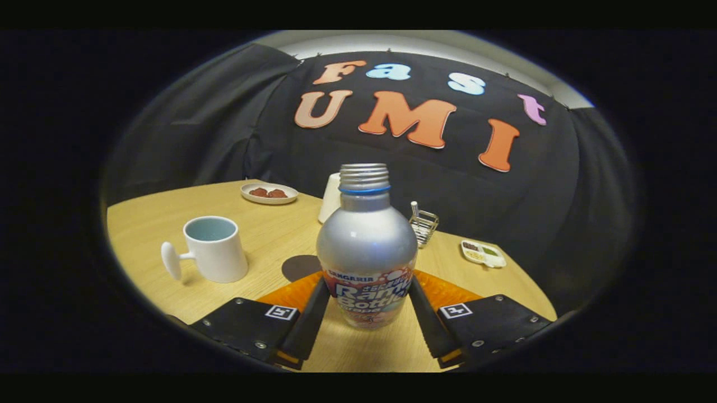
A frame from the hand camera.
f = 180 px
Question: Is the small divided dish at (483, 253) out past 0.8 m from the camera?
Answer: no

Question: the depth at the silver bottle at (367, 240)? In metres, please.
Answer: 0.096 m

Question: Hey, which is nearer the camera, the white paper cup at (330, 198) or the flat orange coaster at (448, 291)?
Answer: the flat orange coaster

